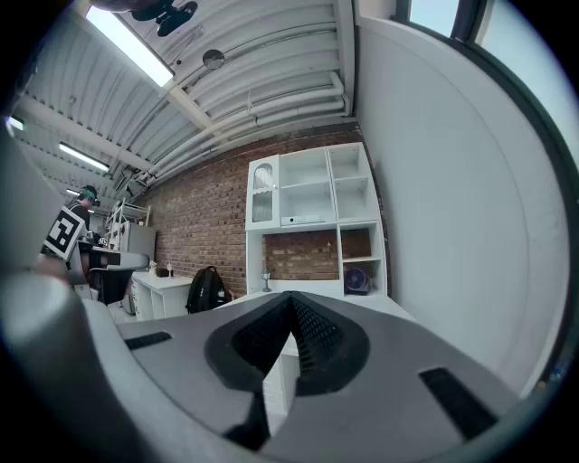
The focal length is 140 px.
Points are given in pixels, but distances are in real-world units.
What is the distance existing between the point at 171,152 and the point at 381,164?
113.20 inches

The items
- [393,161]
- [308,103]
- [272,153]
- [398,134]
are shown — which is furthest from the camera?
[272,153]

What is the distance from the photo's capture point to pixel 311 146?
1.478 metres

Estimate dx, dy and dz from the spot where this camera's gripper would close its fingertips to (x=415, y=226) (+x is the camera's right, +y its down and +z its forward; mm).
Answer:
(790, -50, 582)

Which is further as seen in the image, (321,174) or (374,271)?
(321,174)

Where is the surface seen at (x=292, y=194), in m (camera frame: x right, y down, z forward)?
(0.013, -0.282, 1.215)

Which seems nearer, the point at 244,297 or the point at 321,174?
the point at 244,297

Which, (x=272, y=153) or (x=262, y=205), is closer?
(x=262, y=205)

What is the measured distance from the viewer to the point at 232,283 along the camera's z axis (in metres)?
1.415

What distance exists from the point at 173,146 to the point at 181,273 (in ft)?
7.657

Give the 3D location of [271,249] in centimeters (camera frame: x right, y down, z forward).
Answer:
(-19.6, 23.2, 136.0)

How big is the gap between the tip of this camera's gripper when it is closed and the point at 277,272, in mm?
1269

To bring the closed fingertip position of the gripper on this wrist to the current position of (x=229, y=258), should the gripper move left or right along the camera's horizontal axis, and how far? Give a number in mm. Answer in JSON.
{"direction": "left", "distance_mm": 710}

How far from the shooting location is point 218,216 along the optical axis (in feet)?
5.403

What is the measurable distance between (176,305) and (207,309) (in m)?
0.409

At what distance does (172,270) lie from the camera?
1.485 m

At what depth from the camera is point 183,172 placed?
7.044ft

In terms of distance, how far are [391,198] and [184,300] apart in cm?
225.1

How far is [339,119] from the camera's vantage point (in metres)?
1.418

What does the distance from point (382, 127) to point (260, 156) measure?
140.5cm

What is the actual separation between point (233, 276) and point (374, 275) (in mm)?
1386

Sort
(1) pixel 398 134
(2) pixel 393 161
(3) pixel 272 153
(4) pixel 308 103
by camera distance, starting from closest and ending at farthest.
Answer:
(1) pixel 398 134, (2) pixel 393 161, (4) pixel 308 103, (3) pixel 272 153

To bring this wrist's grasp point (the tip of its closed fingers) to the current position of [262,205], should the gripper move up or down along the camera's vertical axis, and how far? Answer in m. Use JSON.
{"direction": "up", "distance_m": 0.220}

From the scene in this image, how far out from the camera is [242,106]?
57.41 inches

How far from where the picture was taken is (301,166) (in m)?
1.273

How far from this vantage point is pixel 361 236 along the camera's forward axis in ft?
3.647

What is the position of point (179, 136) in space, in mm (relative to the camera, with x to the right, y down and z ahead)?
(-1957, -1581, 1740)
